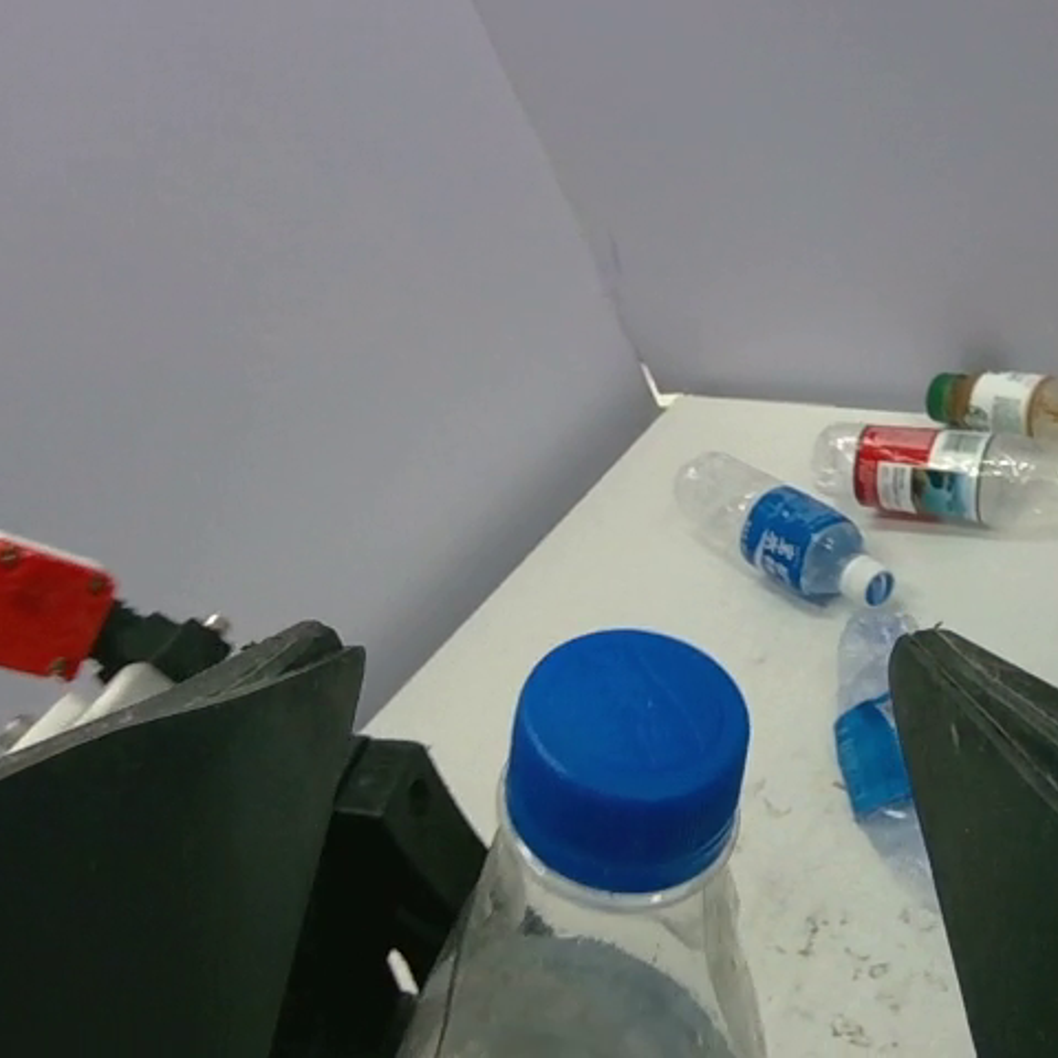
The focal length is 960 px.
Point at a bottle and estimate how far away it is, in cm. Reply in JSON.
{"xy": [768, 523], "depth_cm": 67.9}
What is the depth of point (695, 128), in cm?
76.6
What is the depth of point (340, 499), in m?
0.78
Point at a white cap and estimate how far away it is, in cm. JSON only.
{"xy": [865, 583], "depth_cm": 62.3}
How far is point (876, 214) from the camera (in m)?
0.72
